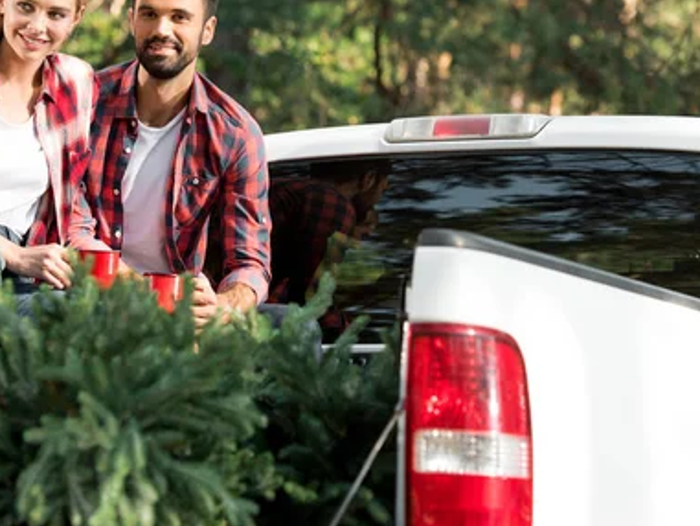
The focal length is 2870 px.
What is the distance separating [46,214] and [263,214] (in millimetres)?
660

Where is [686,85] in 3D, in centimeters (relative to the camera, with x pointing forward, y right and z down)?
(3109, 364, -192)

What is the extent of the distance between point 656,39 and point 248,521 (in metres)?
32.2

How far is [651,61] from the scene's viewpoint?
111 feet

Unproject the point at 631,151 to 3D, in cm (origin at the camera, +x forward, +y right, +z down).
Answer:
(751, 73, -29)

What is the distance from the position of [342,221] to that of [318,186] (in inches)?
9.6

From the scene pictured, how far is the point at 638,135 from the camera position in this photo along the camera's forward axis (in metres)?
7.49

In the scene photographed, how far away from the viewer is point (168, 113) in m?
8.22

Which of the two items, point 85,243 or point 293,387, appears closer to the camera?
point 293,387

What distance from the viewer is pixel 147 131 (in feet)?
26.9

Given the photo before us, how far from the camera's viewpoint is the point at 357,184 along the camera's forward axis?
812cm

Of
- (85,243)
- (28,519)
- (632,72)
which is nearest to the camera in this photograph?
(28,519)

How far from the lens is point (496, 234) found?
7.75 meters

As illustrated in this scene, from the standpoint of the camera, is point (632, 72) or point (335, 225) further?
point (632, 72)

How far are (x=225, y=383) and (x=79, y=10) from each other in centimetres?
323

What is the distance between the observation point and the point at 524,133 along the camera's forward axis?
25.2 feet

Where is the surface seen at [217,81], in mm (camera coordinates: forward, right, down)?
(30537, -1409, -1928)

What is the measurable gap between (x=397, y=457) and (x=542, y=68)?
3085 centimetres

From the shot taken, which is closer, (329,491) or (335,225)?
(329,491)

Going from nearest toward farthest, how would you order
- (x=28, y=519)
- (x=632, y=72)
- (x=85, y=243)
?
1. (x=28, y=519)
2. (x=85, y=243)
3. (x=632, y=72)

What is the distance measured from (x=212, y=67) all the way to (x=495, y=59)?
654 centimetres

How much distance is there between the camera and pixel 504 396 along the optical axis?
471 centimetres

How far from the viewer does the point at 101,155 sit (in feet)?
26.3
